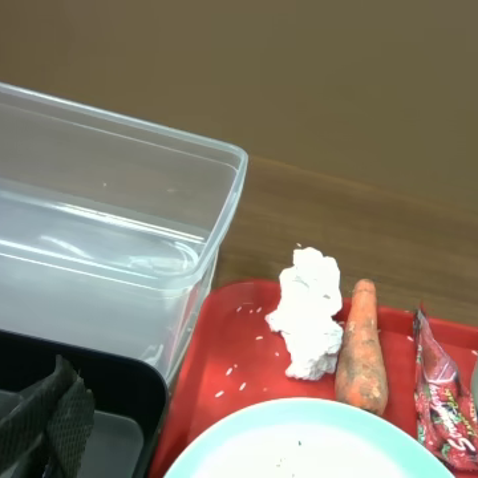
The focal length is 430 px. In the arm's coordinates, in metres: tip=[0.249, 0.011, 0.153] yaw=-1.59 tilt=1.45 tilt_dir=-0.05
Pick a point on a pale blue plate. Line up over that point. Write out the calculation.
Pale blue plate: pixel (298, 437)
Going straight down, the gripper lands: below the picture
Gap right in the picture ≈ 0.042 m
Gap up in the picture ≈ 0.092 m
Picture right, in the arm's axes = (cos(yaw), sin(yaw)) = (cos(-1.59), sin(-1.59)) = (-0.019, -1.000)
Picture up, in the arm's axes = (-sin(yaw), cos(yaw)) = (1.000, -0.019)
Move = gap right × picture right + gap up × picture up = 0.042 × (-0.019, -1.000) + 0.092 × (1.000, -0.019) = (0.091, -0.044) m
Goal = tip + move = (0.249, 0.011) + (0.091, -0.044) = (0.340, -0.033) m
Distance to move = √(0.091² + (-0.044)²) = 0.101 m
Lined up to begin with (within 0.02 m)? 0.101 ≥ 0.02, so no
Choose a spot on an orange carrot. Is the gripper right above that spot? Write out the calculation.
Orange carrot: pixel (363, 376)
Going straight down, the gripper lands: below the picture
Gap right in the picture ≈ 0.079 m
Gap up in the picture ≈ 0.126 m
Picture right, in the arm's axes = (cos(yaw), sin(yaw)) = (cos(-1.59), sin(-1.59)) = (-0.019, -1.000)
Picture up, in the arm's axes = (-sin(yaw), cos(yaw)) = (1.000, -0.019)
Move = gap right × picture right + gap up × picture up = 0.079 × (-0.019, -1.000) + 0.126 × (1.000, -0.019) = (0.124, -0.081) m
Goal = tip + move = (0.249, 0.011) + (0.124, -0.081) = (0.373, -0.070) m
Distance to move = √(0.124² + (-0.081)²) = 0.148 m
Lined up (within 0.02 m)? 0.148 ≥ 0.02, so no
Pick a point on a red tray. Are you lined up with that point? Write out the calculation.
Red tray: pixel (235, 345)
Going straight down, the gripper lands: below the picture
Gap right in the picture ≈ -0.004 m
Gap up in the picture ≈ 0.161 m
Picture right, in the arm's axes = (cos(yaw), sin(yaw)) = (cos(-1.59), sin(-1.59)) = (-0.019, -1.000)
Picture up, in the arm's axes = (-sin(yaw), cos(yaw)) = (1.000, -0.019)
Move = gap right × picture right + gap up × picture up = -0.004 × (-0.019, -1.000) + 0.161 × (1.000, -0.019) = (0.161, 0.001) m
Goal = tip + move = (0.249, 0.011) + (0.161, 0.001) = (0.410, 0.012) m
Distance to move = √(0.161² + 0.001²) = 0.161 m
Lined up (within 0.02 m)? 0.161 ≥ 0.02, so no
